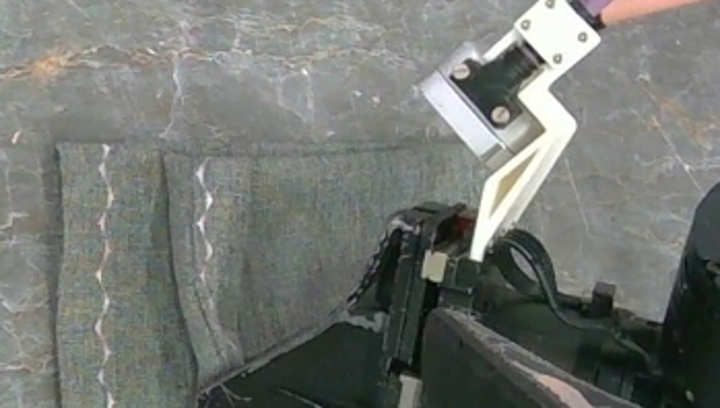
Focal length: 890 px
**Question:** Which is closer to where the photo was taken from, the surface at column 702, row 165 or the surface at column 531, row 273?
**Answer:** surface at column 531, row 273

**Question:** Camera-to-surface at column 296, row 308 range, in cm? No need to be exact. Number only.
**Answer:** 41

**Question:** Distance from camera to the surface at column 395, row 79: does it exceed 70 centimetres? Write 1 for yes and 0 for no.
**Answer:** 0

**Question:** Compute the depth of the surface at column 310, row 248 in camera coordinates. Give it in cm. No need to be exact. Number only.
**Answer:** 43

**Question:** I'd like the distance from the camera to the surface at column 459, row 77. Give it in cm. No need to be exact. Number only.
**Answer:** 30

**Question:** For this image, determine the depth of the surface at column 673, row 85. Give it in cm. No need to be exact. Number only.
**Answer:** 57

